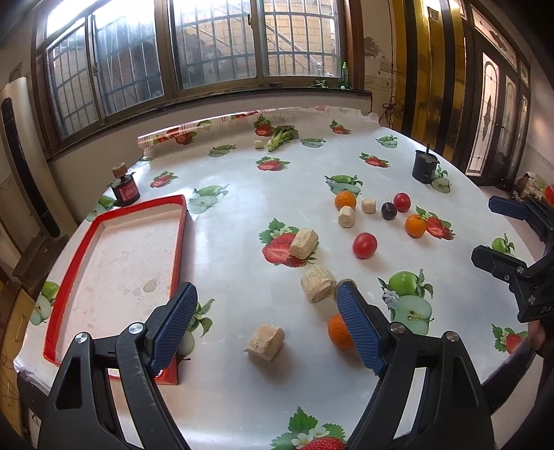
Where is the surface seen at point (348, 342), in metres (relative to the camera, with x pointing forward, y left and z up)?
(0.158, -0.073, -0.102)

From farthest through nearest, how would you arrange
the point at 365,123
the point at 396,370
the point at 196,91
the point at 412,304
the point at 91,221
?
1. the point at 196,91
2. the point at 365,123
3. the point at 91,221
4. the point at 412,304
5. the point at 396,370

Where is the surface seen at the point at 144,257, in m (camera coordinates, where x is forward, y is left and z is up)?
(0.279, 0.181, -0.045)

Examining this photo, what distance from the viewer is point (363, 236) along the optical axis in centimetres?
24.9

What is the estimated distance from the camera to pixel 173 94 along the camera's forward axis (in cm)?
120.4

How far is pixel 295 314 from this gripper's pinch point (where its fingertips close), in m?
0.099

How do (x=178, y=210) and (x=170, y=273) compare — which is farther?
(x=178, y=210)

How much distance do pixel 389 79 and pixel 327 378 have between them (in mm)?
1756

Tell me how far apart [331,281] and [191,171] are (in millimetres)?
431

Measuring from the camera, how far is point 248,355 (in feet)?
0.578

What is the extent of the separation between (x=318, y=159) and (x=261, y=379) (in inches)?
18.49

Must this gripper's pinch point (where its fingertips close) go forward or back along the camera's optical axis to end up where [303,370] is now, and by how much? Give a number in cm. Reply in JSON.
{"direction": "forward", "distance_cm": 3.0}

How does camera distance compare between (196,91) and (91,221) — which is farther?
(196,91)

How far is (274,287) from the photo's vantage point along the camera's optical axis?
0.235m

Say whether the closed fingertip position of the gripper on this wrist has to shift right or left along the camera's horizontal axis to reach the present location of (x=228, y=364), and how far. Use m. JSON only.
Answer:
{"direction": "left", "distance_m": 0.036}

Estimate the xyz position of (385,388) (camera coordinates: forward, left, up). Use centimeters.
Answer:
(4.3, -3.6, -4.8)

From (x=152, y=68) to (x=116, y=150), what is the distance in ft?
2.283

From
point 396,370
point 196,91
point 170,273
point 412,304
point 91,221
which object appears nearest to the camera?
point 396,370

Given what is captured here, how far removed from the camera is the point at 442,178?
1.252ft

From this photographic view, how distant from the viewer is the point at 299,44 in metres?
1.137

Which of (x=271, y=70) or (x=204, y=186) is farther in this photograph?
(x=271, y=70)

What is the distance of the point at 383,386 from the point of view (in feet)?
0.143

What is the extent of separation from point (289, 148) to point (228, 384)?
0.542 metres

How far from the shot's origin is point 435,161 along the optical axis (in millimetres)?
358

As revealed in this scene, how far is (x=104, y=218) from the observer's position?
33.7 cm

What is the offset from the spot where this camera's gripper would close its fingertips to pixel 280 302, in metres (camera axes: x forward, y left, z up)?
(0.089, -0.016, -0.046)

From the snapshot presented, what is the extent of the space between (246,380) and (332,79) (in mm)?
1649
